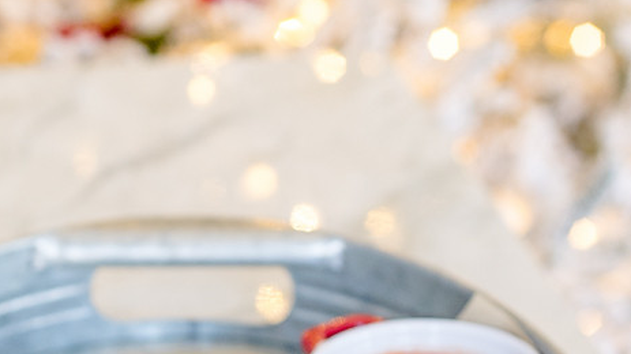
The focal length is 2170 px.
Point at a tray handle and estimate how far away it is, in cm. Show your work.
Location: (186, 243)
Edges: (36, 243), (346, 247)
Size in the image = √((346 − 36)² + (247 − 243)²) = 310 px
Actual size ≈ 13.1 cm
Distance = focal length × actual size ÷ size in the image = 2170 × 13.1 ÷ 310 = 91.7 cm
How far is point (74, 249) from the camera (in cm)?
92.7
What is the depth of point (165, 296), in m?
0.990
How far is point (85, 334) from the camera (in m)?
0.958
